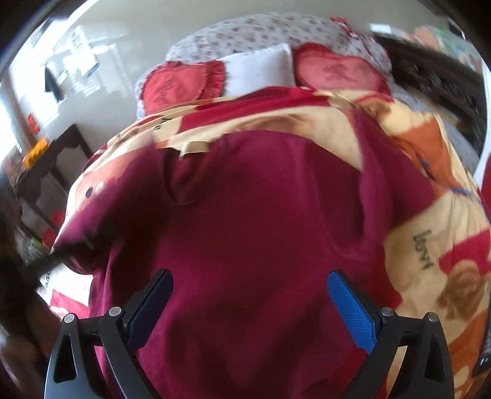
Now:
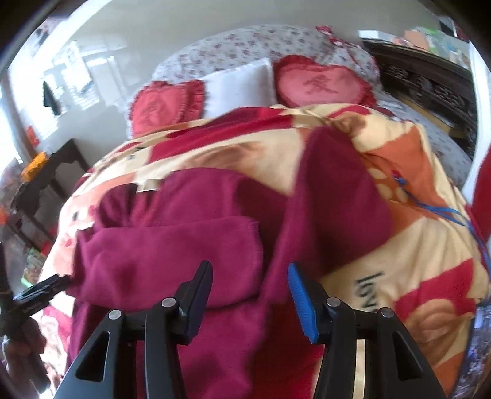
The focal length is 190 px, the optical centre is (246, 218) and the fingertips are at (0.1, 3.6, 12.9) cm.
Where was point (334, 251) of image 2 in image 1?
[398, 209]
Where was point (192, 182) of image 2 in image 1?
[251, 144]
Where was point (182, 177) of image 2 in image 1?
[238, 140]
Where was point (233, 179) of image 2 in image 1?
[299, 141]
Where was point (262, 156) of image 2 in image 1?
[314, 127]
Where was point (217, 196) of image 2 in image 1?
[285, 157]
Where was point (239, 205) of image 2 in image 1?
[310, 165]
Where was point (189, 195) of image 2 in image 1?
[251, 155]
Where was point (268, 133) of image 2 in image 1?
[311, 108]
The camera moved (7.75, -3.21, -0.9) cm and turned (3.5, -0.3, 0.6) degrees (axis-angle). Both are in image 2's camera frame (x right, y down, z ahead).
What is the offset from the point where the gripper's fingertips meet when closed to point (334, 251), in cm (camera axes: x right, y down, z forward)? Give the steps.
Same point in image 1: (398, 209)
Lens distortion: too large to triangulate
Estimated depth ~ 16.2 cm
Right of the camera ~ 8.2 cm
Down from the camera ~ 3.1 cm
Offset = (right, down, depth) - fingertips = (8.2, 3.1, 16.2) - (0.1, 3.6, 12.9) = (8.1, -0.5, 3.3) cm
Would closing now pinch that exact spot? no
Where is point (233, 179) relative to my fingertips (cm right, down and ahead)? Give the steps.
Same point in image 1: (299, 141)
Lens distortion: too large to triangulate
Estimated depth ~ 21.8 cm
Right of the camera ~ -1.6 cm
Down from the camera ~ -4.6 cm
Offset = (right, down, depth) - fingertips = (-1.6, -4.6, 21.8) - (0.1, 3.6, 12.9) = (-1.7, -8.2, 8.9) cm
Would closing now pinch that exact spot? no
